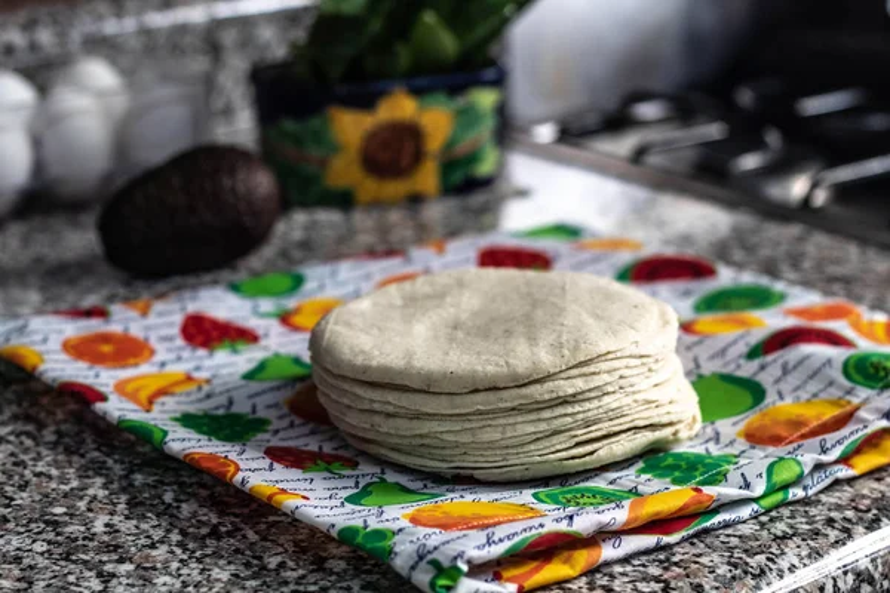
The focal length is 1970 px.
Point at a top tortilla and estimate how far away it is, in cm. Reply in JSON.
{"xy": [485, 328], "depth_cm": 83.3}
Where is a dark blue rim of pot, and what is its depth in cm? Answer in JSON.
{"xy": [352, 95], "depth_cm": 113.7}
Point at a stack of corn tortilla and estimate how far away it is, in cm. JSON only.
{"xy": [503, 372], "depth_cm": 78.7}
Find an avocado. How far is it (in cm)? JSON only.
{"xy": [190, 214], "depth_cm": 102.7}
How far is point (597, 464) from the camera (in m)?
0.801
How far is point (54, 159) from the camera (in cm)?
114.9
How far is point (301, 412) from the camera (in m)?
0.870
